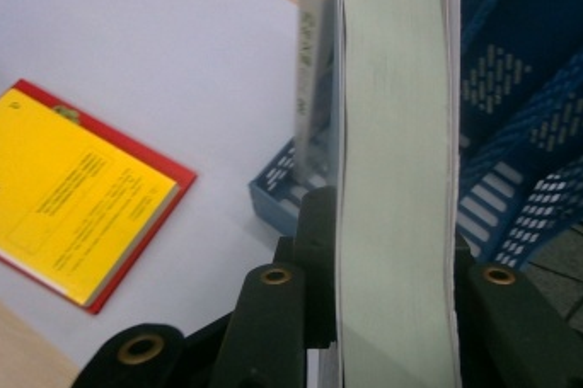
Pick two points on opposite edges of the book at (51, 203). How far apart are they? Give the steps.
Real span ~ 17.4 cm
Opposite edges: (15, 266), (100, 121)
Span in the image = sqrt((100 - 15)**2 + (266 - 121)**2) = 168 px
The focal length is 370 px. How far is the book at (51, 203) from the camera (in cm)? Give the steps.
Distance = focal length * real span / span in the image = 370 * 17.4 / 168 = 38.3 cm
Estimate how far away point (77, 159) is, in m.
0.39
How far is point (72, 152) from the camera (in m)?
0.39
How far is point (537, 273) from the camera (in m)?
1.13
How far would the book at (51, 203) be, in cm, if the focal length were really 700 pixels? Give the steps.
Distance = focal length * real span / span in the image = 700 * 17.4 / 168 = 72.5 cm
